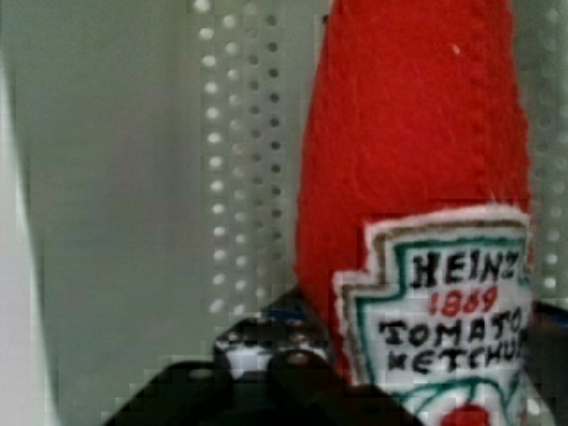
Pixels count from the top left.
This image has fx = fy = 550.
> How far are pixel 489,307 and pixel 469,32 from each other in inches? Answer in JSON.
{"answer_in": 2.4}
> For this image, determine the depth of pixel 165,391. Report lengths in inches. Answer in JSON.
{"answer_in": 3.9}
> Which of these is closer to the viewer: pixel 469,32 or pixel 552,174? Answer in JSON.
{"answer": "pixel 469,32"}
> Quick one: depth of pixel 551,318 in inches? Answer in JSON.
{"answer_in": 5.4}
